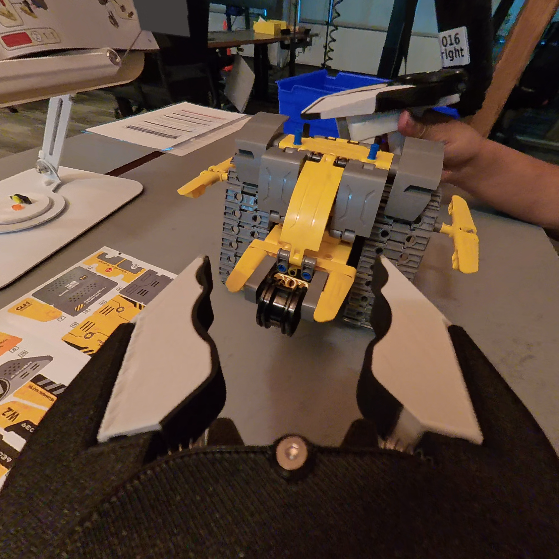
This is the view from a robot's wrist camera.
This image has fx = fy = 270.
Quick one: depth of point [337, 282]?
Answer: 15.6 centimetres
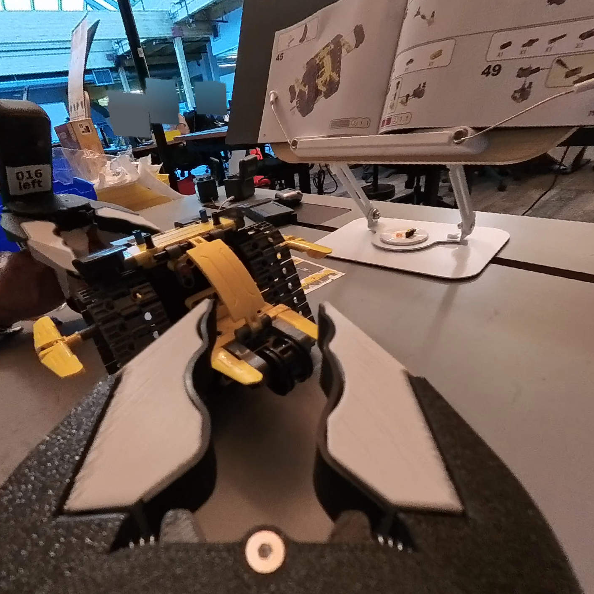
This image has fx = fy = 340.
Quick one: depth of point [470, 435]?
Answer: 7.6 centimetres
